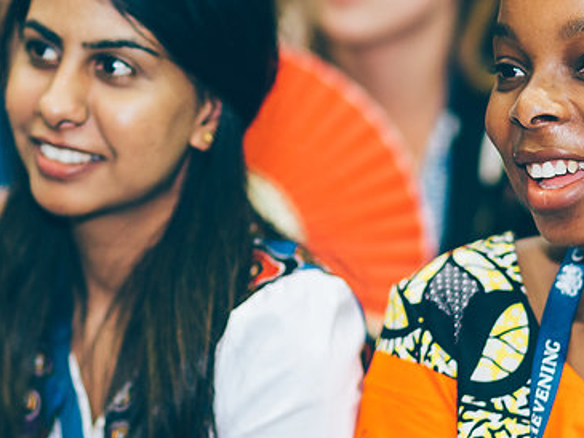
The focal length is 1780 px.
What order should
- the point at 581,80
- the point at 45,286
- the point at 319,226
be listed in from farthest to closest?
1. the point at 319,226
2. the point at 45,286
3. the point at 581,80

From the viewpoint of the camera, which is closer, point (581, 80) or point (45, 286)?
point (581, 80)

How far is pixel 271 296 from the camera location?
236 cm

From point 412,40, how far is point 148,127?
1528mm

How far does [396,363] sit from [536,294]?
0.66ft

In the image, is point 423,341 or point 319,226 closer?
point 423,341

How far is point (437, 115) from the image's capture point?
379cm

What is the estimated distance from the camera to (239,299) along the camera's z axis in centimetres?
237

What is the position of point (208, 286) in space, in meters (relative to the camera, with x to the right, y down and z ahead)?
(-0.11, 0.09, 2.38)

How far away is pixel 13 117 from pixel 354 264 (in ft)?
2.62

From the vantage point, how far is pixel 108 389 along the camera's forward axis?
2379 mm

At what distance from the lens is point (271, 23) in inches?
98.9

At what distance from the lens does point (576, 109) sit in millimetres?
2066

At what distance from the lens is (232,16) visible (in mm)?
2439

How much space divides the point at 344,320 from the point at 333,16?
1.51 metres

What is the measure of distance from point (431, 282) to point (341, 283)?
5.7 inches

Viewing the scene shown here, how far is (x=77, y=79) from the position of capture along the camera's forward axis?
2.40m

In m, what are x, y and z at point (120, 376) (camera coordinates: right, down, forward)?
(-0.23, 0.21, 2.36)

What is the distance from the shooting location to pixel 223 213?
97.7 inches

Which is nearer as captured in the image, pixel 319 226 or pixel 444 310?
pixel 444 310

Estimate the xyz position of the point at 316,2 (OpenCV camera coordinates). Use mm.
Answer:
(52, -469, 3867)

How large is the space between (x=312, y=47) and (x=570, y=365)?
1864 mm

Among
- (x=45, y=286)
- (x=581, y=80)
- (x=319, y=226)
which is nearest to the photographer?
(x=581, y=80)
